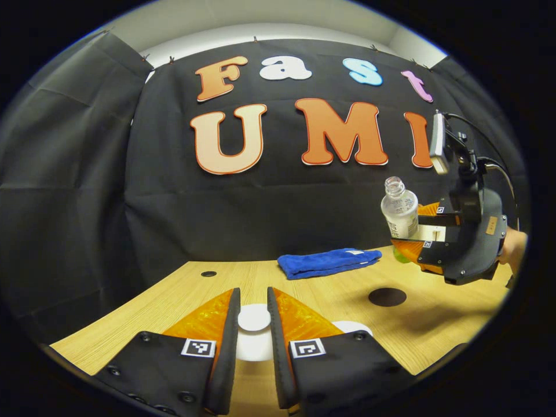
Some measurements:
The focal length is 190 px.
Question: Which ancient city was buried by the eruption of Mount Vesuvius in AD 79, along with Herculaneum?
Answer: Pompeii

Question: From where the camera stands, is the point at 375,145 or the wooden table located at 321,289 closer?
Answer: the wooden table located at 321,289

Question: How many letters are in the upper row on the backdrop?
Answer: There are four letters in the upper row.

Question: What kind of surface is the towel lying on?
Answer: It is lying on a light wooden table.

Question: Report the depth difference of the blue cloth located at 325,262 with respect to the point located at 254,337.
Answer: approximately 50.8 cm

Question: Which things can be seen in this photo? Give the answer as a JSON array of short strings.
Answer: ["clear bottle", "blue towel", "wooden table", "black and orange grippers", "black curtain", "colourful letters", "hand"]

